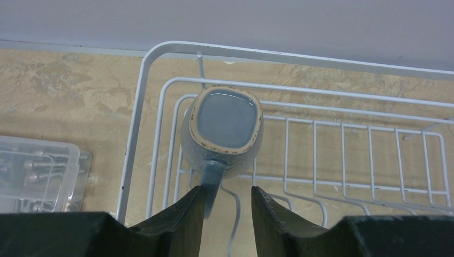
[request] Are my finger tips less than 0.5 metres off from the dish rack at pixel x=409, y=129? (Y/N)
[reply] Y
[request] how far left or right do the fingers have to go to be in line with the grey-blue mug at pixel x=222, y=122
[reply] left: 0.002 metres
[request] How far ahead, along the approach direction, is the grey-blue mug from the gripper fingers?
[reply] 0.023 metres
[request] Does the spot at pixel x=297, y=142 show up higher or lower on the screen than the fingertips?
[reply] higher
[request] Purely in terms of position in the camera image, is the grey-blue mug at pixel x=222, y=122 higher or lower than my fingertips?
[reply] higher
